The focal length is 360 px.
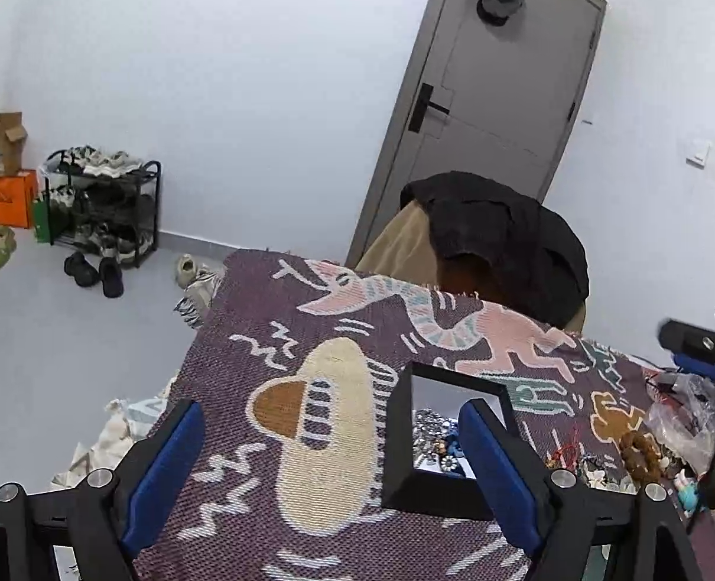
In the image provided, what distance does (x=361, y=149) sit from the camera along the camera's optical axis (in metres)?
1.584

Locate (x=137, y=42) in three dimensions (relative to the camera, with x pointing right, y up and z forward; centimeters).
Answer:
(-100.6, 119.7, 118.7)

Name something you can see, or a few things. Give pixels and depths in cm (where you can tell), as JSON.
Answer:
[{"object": "clear plastic bag", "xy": [688, 412]}, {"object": "black garment", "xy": [504, 240], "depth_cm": 72.6}, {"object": "black jewelry box", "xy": [407, 444], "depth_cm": 24.5}, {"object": "shoe rack", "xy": [107, 205], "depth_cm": 139.8}, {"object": "patterned purple cloth", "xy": [267, 531], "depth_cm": 20.0}]

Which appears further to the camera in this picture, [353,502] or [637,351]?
[637,351]

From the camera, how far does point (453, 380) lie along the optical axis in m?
0.320

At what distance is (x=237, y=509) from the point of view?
20.7cm

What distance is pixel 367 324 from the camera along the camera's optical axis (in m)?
0.445

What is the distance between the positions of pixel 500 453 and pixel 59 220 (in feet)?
7.060

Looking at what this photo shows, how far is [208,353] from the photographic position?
12.37 inches

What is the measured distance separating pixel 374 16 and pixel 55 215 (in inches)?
73.17

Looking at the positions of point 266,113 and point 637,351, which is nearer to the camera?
point 637,351

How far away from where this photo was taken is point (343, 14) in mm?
1242

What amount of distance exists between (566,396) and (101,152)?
6.419 feet

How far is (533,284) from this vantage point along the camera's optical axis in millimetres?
734

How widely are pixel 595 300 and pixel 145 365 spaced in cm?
173.9

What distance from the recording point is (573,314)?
737 millimetres

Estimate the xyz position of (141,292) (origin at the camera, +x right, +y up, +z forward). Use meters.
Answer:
(-0.973, -0.001, 1.439)

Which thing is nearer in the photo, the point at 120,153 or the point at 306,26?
the point at 306,26
